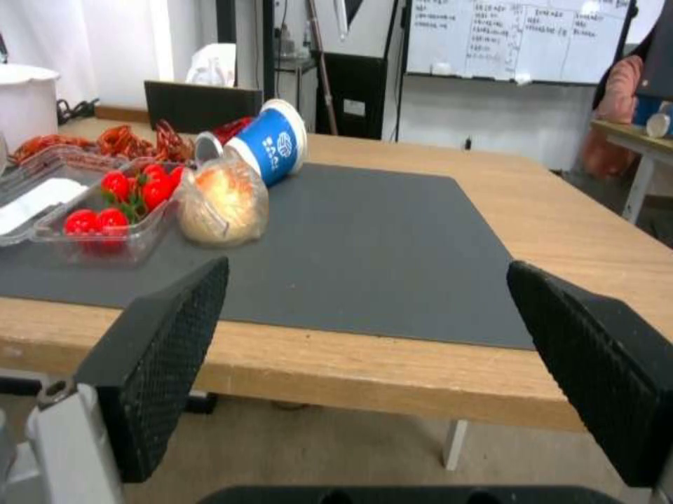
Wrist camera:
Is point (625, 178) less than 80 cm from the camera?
no

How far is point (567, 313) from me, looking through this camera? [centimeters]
9.0 cm

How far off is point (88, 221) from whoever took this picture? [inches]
11.9 in

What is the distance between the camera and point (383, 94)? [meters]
2.574 m

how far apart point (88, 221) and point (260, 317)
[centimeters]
18.2 cm

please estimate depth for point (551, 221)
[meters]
0.427 m

